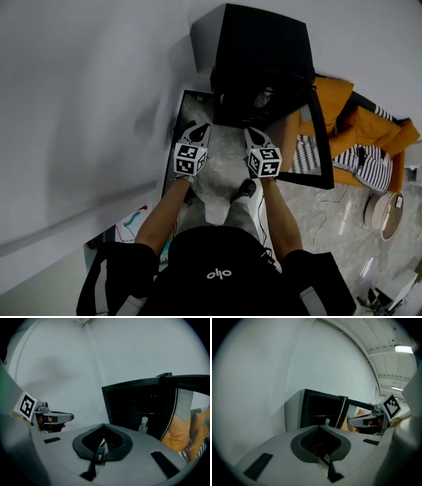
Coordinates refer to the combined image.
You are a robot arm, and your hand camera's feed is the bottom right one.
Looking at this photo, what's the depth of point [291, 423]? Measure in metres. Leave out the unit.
0.643
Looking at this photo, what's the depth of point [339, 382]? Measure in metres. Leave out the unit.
0.795
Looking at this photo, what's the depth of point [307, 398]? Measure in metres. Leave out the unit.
0.305
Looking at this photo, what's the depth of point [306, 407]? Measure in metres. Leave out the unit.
0.318
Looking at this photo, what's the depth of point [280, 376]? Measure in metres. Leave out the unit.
0.420
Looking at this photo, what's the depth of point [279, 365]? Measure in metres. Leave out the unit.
0.380
